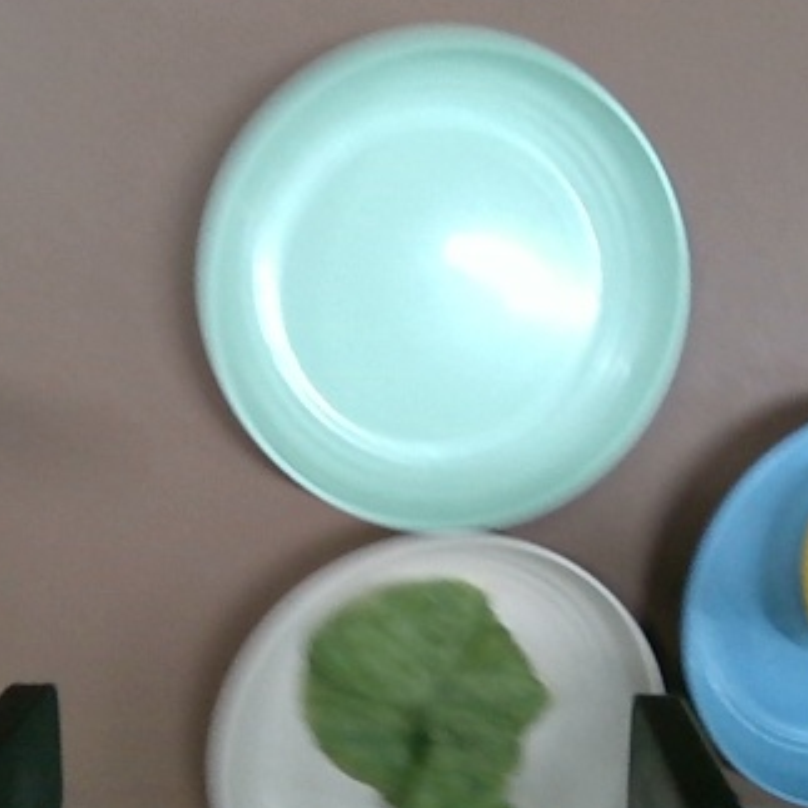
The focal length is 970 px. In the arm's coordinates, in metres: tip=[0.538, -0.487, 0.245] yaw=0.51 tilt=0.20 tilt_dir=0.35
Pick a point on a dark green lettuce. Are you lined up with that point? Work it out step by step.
Dark green lettuce: pixel (426, 699)
Going straight down, the gripper lands at: (273, 471)
Gap right in the image ~ 0.060 m
Gap up in the image ~ -0.105 m
Image right, in the arm's axes = (cos(yaw), sin(yaw)) = (cos(0.51), sin(0.51)) = (0.873, 0.488)
Image up, in the arm's axes = (-sin(yaw), cos(yaw)) = (-0.488, 0.873)
Move = gap right * image right + gap up * image up = 0.060 * (0.873, 0.488) + (-0.105) * (-0.488, 0.873) = (0.104, -0.062) m
Goal = tip + move = (0.538, -0.487) + (0.104, -0.062) = (0.642, -0.549) m
Length of the move = sqrt(0.104**2 + (-0.062)**2) = 0.121 m
Lined up (within 0.02 m)? 0.121 >= 0.02, so no
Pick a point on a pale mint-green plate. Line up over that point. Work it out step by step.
Pale mint-green plate: pixel (441, 281)
Going straight down, the gripper lands at: (273, 471)
Gap right in the image ~ 0.072 m
Gap up in the image ~ 0.071 m
Image right, in the arm's axes = (cos(yaw), sin(yaw)) = (cos(0.51), sin(0.51)) = (0.873, 0.488)
Image up, in the arm's axes = (-sin(yaw), cos(yaw)) = (-0.488, 0.873)
Move = gap right * image right + gap up * image up = 0.072 * (0.873, 0.488) + 0.071 * (-0.488, 0.873) = (0.028, 0.097) m
Goal = tip + move = (0.538, -0.487) + (0.028, 0.097) = (0.566, -0.390) m
Length of the move = sqrt(0.028**2 + 0.097**2) = 0.101 m
Lined up before the move (within 0.02 m)? 0.101 >= 0.02, so no
